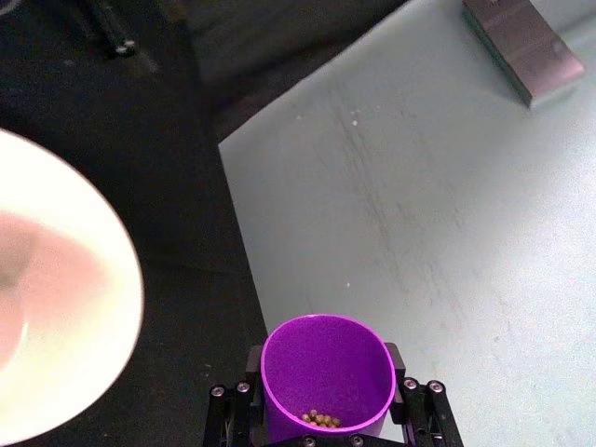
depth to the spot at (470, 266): 63.9 cm
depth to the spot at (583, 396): 53.8 cm
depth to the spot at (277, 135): 87.4 cm
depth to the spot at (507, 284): 61.0 cm
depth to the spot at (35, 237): 20.5 cm
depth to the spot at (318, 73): 86.3 cm
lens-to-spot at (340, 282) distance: 73.2 cm
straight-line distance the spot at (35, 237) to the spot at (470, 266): 62.9 cm
